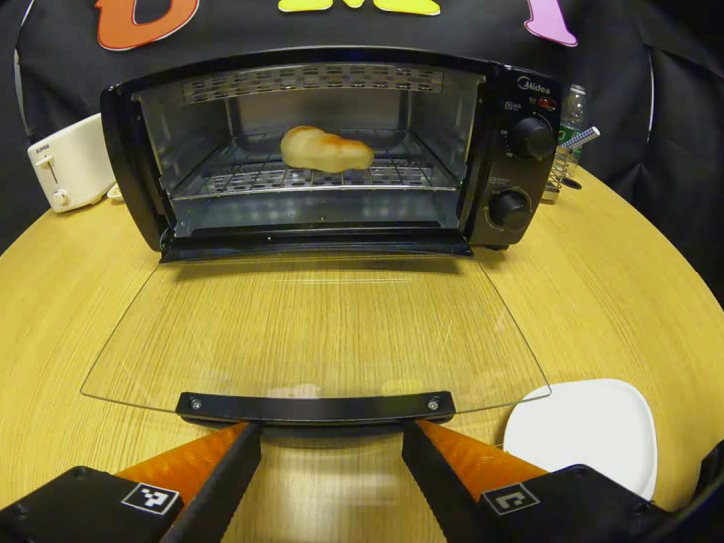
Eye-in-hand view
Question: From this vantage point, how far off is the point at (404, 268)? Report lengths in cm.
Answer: 25.9cm

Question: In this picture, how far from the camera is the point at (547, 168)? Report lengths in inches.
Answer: 8.0in

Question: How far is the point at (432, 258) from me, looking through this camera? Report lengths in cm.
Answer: 27.0cm

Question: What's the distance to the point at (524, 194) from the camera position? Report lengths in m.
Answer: 0.221m

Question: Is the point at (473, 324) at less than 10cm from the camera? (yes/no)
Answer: no

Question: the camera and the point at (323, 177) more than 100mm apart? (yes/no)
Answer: yes

